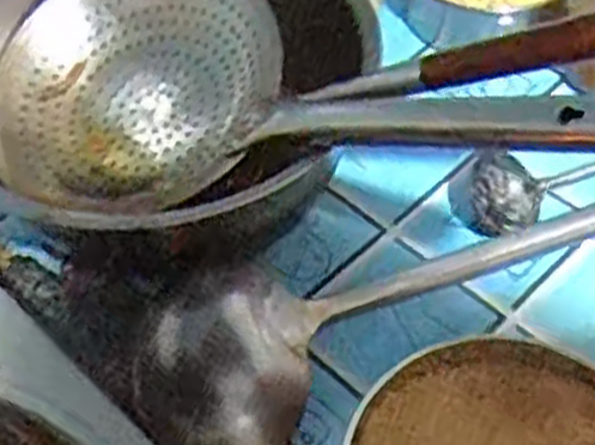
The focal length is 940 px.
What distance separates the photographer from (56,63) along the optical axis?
66.1 cm

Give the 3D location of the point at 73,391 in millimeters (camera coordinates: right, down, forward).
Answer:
(-131, 99, 562)

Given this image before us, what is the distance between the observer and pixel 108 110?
2.135 feet

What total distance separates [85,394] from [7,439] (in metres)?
0.077

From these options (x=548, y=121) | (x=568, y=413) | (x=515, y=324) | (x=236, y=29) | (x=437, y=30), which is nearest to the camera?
(x=548, y=121)

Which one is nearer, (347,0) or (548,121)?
(548,121)

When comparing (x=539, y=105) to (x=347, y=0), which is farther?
(x=347, y=0)

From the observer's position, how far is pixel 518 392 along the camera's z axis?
1.551ft

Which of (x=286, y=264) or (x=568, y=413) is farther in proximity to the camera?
(x=286, y=264)

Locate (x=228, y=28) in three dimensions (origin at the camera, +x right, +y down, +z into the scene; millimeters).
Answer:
(-46, -130, 631)

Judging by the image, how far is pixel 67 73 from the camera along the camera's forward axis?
0.663m

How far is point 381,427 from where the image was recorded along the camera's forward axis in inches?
18.31

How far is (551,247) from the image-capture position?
57.1 centimetres

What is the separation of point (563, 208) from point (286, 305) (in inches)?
8.61

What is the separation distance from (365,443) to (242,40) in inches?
11.33

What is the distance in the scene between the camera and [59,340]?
23.73 inches

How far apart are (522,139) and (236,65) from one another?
0.267 metres

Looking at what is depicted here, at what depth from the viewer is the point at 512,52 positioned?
0.442 meters

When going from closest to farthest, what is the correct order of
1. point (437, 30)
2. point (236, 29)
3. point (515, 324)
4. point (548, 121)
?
1. point (548, 121)
2. point (515, 324)
3. point (236, 29)
4. point (437, 30)

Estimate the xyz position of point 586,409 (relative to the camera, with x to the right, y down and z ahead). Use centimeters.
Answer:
(14.3, 9.3, 46.1)

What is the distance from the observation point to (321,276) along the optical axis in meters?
0.609

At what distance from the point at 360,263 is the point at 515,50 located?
0.720ft

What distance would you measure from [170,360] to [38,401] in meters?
0.090
